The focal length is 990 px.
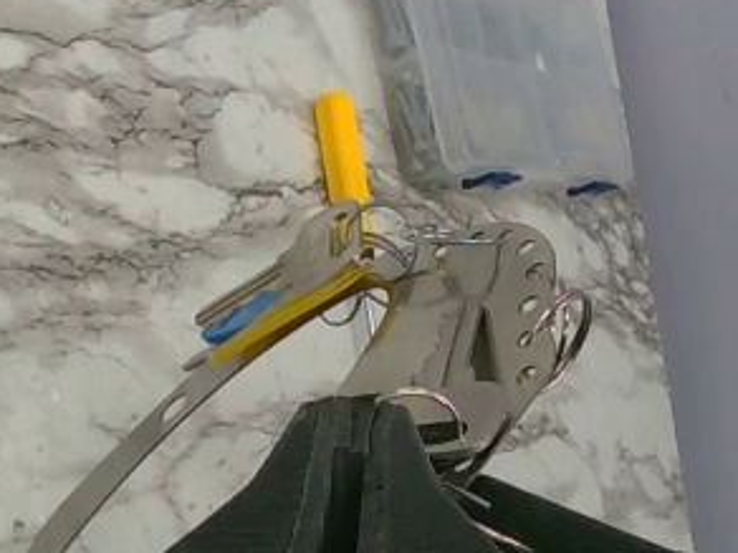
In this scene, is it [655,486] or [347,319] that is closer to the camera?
[347,319]

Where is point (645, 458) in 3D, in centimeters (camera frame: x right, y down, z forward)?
(19.0, 12.5, 66.8)

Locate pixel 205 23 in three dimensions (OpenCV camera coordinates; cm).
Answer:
(-7.4, -11.5, 45.6)

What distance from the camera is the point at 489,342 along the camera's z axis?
186 millimetres

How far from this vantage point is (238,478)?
0.403 metres

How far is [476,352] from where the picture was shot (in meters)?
0.184

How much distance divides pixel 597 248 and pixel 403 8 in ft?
0.813

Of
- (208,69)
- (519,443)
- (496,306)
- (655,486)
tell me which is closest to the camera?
(496,306)

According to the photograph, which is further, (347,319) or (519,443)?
(519,443)

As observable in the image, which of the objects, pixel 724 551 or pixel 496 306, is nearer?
pixel 496 306

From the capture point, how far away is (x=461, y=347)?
18.4 cm

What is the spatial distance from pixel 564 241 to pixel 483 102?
0.159 metres

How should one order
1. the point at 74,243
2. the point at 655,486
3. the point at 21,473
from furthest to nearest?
the point at 655,486, the point at 74,243, the point at 21,473

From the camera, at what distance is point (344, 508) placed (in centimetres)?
11.6

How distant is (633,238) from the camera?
2.426 ft

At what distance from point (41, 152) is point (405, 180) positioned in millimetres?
217

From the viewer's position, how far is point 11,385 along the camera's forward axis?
13.43 inches

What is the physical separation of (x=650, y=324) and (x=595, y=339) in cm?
9.1

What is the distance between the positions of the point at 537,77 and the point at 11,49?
0.312 metres

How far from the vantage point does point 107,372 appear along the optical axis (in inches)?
14.57

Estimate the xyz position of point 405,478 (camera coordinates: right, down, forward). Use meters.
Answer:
(0.004, 0.023, 0.111)

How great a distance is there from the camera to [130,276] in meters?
0.389

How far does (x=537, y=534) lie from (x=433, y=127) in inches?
14.92
